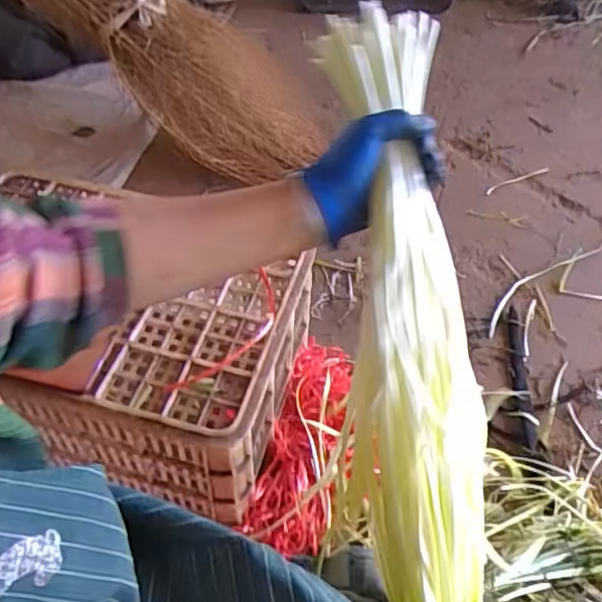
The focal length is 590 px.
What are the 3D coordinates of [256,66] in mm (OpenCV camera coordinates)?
(-93, -485, 1228)

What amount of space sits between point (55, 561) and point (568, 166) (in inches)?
51.78

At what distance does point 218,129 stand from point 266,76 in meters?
0.177

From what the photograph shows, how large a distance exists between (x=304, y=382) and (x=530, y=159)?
2.666ft

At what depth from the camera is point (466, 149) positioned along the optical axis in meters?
1.336

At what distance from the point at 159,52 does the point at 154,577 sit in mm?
1018

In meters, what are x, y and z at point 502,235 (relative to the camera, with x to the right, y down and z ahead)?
(0.403, -0.132, 1.182)

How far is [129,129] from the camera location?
1.234m

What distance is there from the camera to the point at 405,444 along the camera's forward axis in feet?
1.374

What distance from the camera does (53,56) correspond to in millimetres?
1391

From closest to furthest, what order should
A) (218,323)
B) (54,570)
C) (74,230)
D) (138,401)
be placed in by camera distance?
(54,570) < (74,230) < (138,401) < (218,323)

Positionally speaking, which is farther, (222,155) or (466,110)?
(466,110)

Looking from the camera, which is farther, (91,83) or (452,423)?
(91,83)

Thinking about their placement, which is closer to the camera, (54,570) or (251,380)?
(54,570)

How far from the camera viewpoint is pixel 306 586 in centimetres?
34.0

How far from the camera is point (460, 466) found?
1.340ft

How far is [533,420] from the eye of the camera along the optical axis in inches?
35.55

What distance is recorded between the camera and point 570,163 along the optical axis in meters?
1.306

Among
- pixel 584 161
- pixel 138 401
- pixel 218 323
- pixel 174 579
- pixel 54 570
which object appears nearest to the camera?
pixel 54 570

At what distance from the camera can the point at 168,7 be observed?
113.0 centimetres

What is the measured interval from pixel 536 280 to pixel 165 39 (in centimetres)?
83.5

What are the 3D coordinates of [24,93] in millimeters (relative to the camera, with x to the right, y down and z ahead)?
(-627, -472, 1345)

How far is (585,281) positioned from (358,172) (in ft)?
2.699
